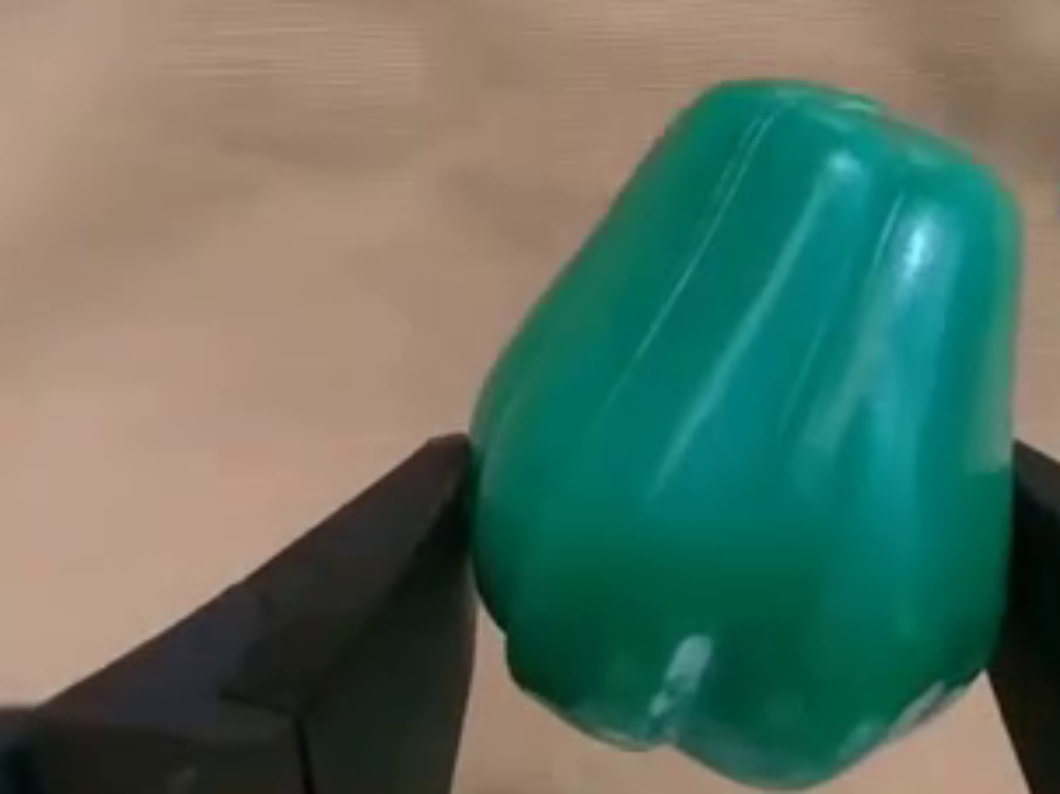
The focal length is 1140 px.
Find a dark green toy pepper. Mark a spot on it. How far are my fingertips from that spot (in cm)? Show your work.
Where the fingertips would meet: pixel (741, 487), depth ≈ 10.9 cm
Dark green toy pepper: pixel (757, 431), depth ≈ 8.3 cm
Forward = object depth - fingertip depth = 8.3 - 10.9 = -2.6 cm
Right of the fingertips ≈ -0.1 cm
Down from the fingertips ≈ -0.8 cm
Straight-line distance = √(forward² + right² + down²) = √((-2.6)² + (-0.1)² + (-0.8)²) = 2.7 cm
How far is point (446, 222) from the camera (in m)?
0.148
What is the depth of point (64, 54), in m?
0.142
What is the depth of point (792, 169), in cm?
8.8
